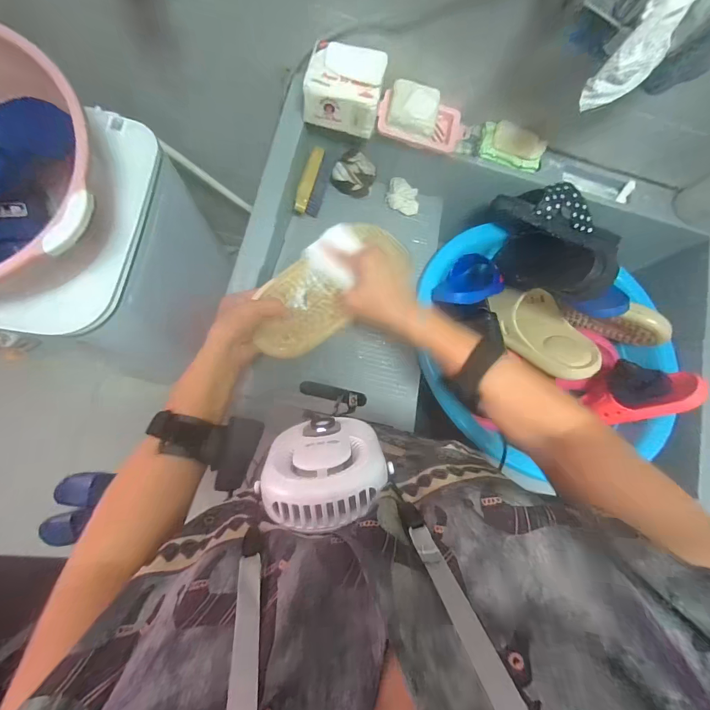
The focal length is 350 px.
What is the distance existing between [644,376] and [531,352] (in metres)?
0.164

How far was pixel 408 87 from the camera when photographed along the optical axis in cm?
50.7

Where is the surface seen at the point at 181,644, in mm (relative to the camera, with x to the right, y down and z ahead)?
(-74, 123, 148)

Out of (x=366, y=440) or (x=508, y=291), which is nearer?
(x=366, y=440)

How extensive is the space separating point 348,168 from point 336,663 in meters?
0.627

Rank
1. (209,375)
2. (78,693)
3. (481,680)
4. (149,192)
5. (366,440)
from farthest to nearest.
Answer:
(149,192), (209,375), (366,440), (78,693), (481,680)

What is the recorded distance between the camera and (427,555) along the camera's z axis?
17.3 centimetres

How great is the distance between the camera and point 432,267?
22.70 inches

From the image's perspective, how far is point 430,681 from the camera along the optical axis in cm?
12.9

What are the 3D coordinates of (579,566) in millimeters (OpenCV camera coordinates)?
(100, 94, 154)

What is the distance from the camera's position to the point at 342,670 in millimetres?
142

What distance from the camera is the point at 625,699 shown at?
0.117 metres

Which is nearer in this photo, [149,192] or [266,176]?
[266,176]

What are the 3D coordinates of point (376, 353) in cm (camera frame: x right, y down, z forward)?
(3.3, -0.3, 52.4)

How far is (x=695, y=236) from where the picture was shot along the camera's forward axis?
0.600 meters

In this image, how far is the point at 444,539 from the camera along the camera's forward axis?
18.1 centimetres

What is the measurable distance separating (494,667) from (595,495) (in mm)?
188

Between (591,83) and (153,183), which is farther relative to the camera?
(153,183)

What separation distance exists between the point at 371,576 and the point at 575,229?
60.5cm

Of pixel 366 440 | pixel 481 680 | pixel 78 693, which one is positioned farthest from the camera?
pixel 366 440

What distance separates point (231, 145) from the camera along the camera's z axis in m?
0.762

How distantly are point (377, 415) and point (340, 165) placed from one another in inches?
16.60

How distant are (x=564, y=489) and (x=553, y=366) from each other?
0.336m
